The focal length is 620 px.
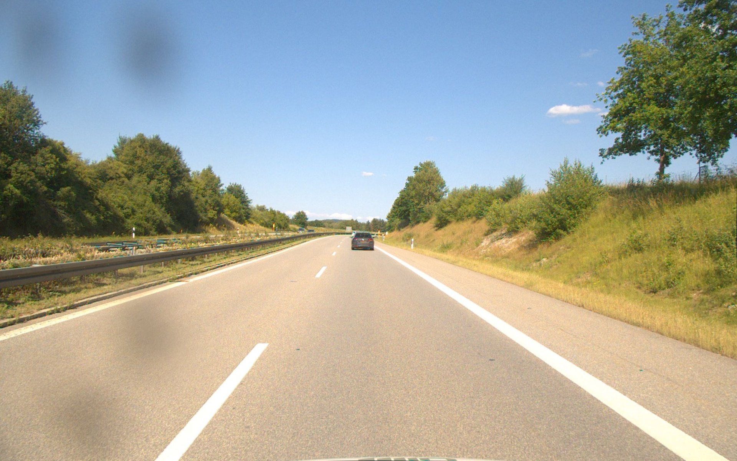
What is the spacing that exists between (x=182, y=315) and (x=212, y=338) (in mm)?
2575

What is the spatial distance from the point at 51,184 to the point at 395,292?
1661 inches

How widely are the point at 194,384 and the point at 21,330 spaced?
4.73 meters

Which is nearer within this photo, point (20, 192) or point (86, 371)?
point (86, 371)

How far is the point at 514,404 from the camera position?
5.52 m

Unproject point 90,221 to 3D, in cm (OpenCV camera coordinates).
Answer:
(-2339, -44, 5097)

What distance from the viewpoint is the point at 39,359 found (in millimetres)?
7277

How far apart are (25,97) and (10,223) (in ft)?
31.2

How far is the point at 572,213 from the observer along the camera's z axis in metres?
32.2

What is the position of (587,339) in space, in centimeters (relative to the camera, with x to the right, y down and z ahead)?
(304, 154, 885)

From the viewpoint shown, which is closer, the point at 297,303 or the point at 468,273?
the point at 297,303

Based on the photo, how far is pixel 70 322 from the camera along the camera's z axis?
1018 centimetres

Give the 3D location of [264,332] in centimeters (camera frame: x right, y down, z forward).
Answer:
(-165, 150, 931)

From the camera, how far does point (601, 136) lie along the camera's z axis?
112ft

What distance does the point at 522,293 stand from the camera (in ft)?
50.5

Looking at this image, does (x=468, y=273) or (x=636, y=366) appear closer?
(x=636, y=366)

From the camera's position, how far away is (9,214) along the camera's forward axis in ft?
129

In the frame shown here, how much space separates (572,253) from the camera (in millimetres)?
27948

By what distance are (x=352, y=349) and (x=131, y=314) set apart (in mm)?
5173

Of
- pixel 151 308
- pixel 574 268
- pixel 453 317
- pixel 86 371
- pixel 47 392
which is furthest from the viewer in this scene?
pixel 574 268

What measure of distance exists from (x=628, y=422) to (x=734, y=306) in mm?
10774

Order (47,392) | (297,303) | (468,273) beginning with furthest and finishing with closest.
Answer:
(468,273), (297,303), (47,392)

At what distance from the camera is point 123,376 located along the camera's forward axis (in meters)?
6.47
